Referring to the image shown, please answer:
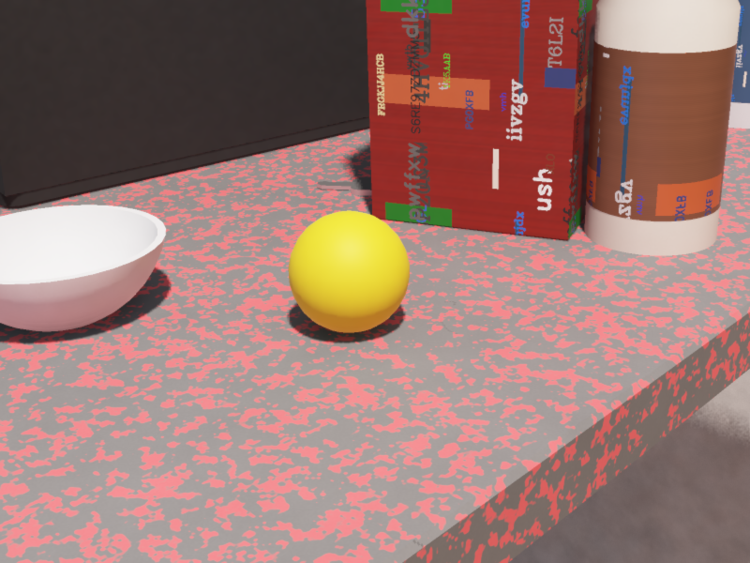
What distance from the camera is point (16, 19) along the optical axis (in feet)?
1.577

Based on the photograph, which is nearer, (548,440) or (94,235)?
(548,440)

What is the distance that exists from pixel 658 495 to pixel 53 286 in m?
0.908

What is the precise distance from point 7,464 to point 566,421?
0.164m

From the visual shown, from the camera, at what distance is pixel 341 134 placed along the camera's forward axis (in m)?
0.632

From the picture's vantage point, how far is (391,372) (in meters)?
0.349

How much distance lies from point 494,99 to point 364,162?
14.3 cm

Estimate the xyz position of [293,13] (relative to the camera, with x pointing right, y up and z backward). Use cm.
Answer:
(-4.4, 14.6, -57.6)

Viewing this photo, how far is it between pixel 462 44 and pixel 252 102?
173 millimetres

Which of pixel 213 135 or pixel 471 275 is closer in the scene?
pixel 471 275

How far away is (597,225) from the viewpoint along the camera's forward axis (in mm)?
450

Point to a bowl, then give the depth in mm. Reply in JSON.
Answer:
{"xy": [69, 253], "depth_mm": 426}

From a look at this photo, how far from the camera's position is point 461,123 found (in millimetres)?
455

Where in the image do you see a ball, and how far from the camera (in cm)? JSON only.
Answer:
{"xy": [349, 271], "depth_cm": 35.2}

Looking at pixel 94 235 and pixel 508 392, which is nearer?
pixel 508 392

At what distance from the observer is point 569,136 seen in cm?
43.9

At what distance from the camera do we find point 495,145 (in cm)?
45.3

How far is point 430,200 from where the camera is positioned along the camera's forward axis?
1.558ft

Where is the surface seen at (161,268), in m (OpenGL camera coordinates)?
(-0.089, 0.005, -0.440)
